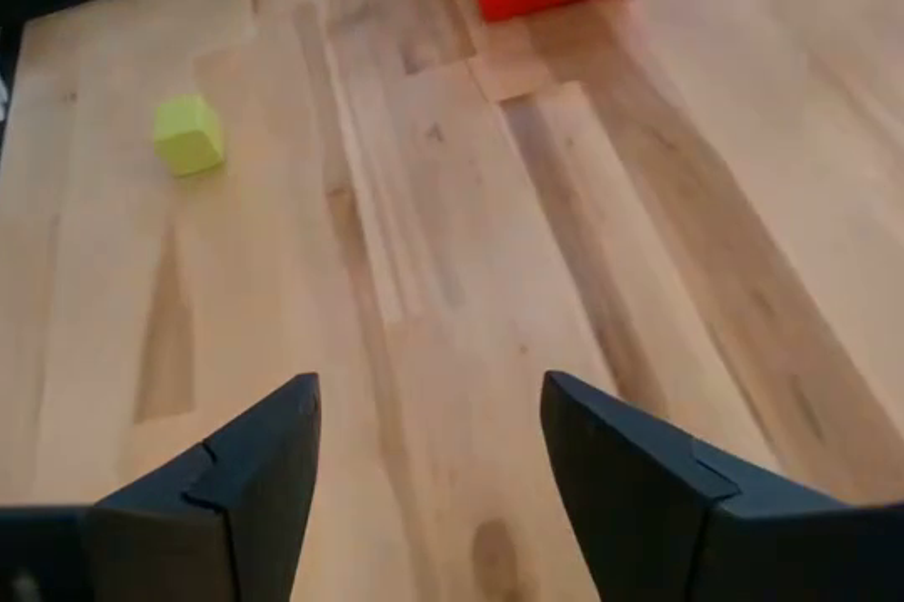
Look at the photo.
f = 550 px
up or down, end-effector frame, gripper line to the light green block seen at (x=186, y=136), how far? 37 millimetres up relative to the gripper axis.
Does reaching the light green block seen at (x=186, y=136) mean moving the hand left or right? Looks like left.
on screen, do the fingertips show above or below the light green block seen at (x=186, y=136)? The fingertips appear below the light green block seen at (x=186, y=136) in the picture.
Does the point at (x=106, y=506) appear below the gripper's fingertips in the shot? Yes.
